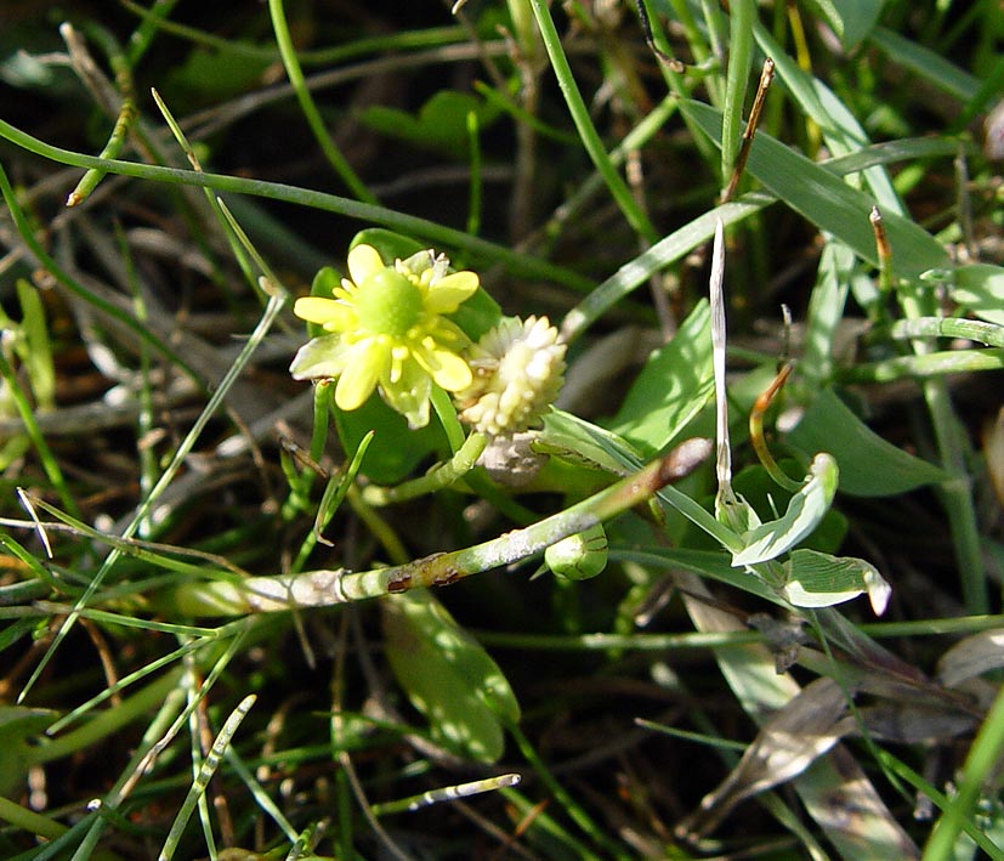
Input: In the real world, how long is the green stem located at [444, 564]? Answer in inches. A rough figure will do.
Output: 1 inch
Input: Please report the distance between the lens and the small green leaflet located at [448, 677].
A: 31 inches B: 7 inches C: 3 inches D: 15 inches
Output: C
